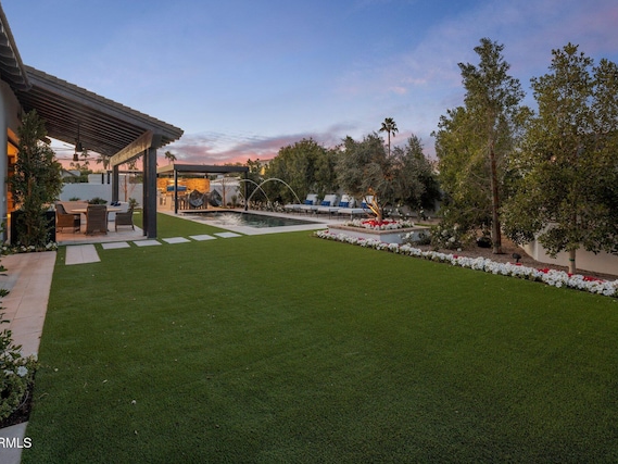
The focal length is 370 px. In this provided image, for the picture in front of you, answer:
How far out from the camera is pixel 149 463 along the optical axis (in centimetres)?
196

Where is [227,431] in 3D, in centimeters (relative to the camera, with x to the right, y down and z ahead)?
(-49, 120, 222)

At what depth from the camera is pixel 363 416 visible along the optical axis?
94.2 inches

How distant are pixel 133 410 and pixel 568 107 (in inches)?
279

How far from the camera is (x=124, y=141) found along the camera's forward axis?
45.3 ft

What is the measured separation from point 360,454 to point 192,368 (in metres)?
1.56

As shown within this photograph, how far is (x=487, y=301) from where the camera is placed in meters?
4.96

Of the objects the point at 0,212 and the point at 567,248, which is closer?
the point at 567,248

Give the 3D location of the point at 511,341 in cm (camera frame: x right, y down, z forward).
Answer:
(195, 106, 362)

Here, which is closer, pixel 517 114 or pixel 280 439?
pixel 280 439

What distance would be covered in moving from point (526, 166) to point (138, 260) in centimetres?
759

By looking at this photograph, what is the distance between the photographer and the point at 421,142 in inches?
630

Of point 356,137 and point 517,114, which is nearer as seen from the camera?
point 517,114

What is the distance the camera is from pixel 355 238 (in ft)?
33.2

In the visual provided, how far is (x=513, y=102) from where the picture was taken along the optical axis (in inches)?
313

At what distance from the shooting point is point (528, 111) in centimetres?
639

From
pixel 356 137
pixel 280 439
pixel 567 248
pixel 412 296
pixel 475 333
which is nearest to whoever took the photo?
pixel 280 439

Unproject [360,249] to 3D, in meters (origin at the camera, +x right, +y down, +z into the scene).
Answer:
(1.25, 0.43, 9.16)

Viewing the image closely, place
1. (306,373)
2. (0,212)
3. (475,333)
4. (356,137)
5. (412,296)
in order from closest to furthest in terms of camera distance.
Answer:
(306,373), (475,333), (412,296), (0,212), (356,137)

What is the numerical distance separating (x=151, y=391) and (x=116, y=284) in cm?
357

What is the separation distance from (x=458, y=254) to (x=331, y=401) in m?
6.93

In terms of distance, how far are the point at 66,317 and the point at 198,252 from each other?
14.4 ft

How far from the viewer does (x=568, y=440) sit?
220cm
